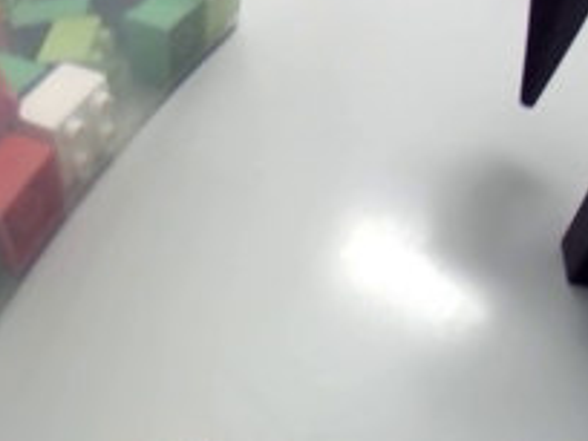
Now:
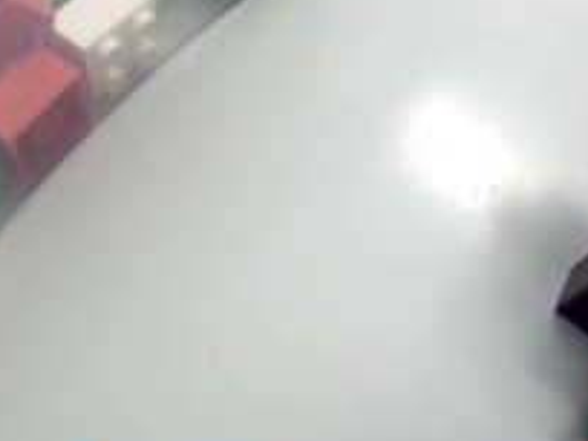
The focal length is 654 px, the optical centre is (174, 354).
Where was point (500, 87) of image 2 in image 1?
[428, 105]
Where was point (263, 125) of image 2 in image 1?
[228, 183]
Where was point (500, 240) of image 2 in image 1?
[474, 226]
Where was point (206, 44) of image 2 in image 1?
[156, 128]
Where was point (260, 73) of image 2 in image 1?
[212, 142]
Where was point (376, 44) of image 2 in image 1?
[308, 97]
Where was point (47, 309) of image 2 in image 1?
[60, 389]
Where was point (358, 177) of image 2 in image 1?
[329, 206]
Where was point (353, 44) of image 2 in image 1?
[288, 101]
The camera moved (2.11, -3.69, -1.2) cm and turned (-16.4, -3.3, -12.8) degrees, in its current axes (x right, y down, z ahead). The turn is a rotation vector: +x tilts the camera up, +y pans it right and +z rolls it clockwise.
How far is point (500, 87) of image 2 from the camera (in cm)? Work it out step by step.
Same point in image 1: (428, 105)
Lens distortion: too large to triangulate
Estimated depth ≈ 20.9 cm
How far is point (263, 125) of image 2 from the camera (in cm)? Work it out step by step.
Same point in image 1: (228, 183)
Lens distortion: too large to triangulate
Estimated depth ≈ 21.1 cm
